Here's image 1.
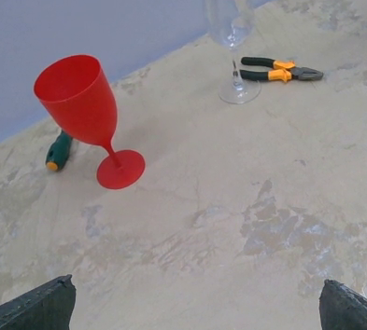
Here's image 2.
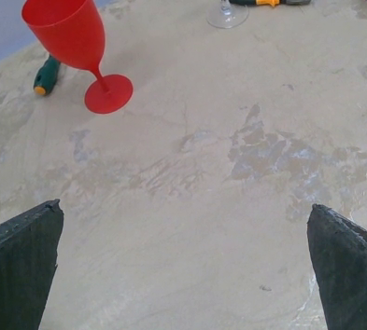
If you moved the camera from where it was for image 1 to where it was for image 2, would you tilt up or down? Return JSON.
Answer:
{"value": "down"}
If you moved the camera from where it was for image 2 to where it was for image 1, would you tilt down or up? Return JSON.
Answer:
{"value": "up"}
